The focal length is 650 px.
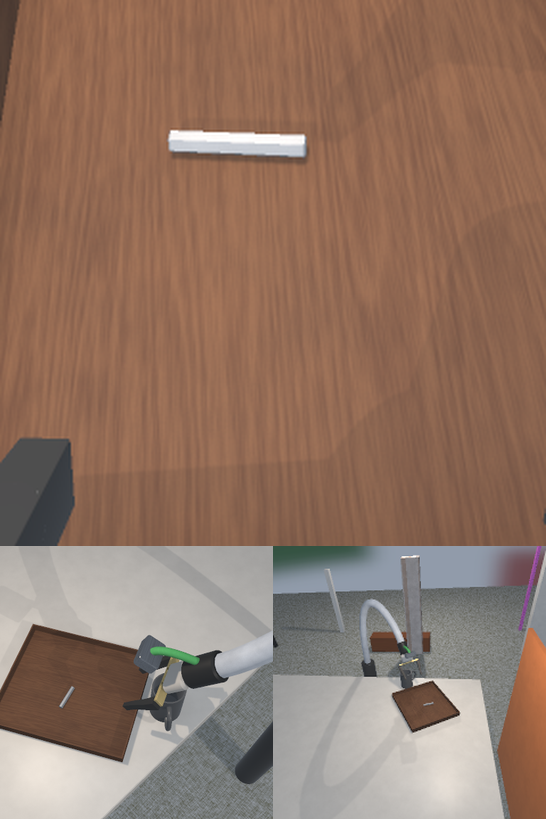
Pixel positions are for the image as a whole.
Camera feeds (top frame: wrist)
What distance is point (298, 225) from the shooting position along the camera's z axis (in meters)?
0.242

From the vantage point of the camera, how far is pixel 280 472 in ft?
0.664

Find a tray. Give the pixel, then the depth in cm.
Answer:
(337, 280), 23.1 cm

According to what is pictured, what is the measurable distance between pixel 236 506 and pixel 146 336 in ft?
0.215

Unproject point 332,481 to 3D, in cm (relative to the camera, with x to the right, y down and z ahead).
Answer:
(1.8, 6.4, 20.0)

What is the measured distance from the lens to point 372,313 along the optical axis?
0.735 ft

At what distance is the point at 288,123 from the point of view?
263 mm

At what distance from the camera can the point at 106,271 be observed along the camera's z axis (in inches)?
9.39

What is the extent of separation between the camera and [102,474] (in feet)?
0.675

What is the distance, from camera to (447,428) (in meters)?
0.205

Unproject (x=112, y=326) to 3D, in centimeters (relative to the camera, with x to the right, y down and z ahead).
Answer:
(-5.7, 1.9, 22.8)

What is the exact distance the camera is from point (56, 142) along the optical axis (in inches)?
10.52

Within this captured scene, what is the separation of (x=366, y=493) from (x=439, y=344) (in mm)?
55
